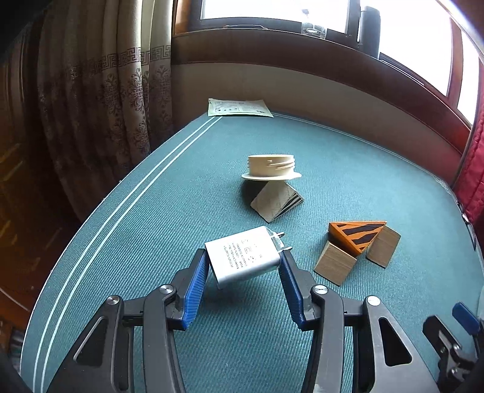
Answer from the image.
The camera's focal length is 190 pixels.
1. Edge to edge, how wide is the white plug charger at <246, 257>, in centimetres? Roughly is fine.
3 cm
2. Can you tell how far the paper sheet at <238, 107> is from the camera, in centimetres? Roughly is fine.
40 cm
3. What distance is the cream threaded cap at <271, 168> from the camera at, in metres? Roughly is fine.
0.18 m
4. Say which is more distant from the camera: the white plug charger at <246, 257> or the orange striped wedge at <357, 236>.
The orange striped wedge
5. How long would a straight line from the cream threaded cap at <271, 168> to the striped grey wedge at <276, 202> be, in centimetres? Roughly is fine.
3 cm
